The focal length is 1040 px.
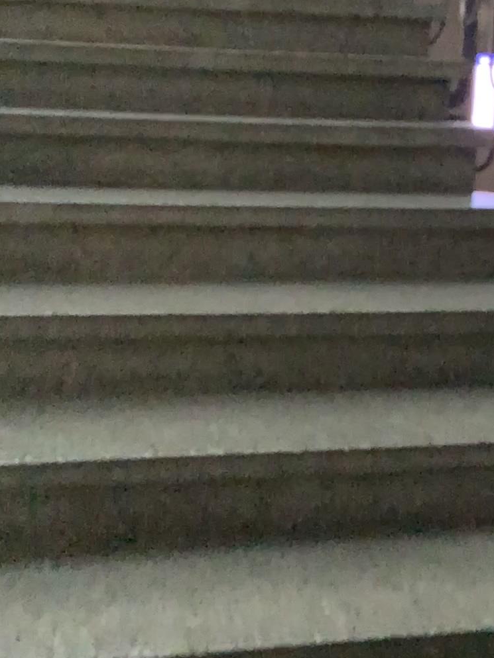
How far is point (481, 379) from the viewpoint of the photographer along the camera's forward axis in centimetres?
194

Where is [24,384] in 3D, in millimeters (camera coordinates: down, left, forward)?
(98, 388, 1860)

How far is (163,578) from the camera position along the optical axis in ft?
5.09

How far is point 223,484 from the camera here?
64.2 inches

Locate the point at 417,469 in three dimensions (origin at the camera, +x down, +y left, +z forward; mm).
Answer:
(226, -273, 1659)

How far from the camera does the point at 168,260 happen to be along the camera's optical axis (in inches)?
84.6

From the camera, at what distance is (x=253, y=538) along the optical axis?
166cm

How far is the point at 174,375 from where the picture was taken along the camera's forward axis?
188cm

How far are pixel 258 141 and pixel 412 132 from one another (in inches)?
15.1

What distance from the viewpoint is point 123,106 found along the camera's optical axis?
8.34ft

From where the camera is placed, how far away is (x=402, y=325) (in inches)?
76.0

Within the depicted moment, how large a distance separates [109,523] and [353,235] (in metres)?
0.86

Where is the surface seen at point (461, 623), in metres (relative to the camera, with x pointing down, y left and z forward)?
(0.40, -0.29, 1.40)

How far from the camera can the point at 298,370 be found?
6.25ft
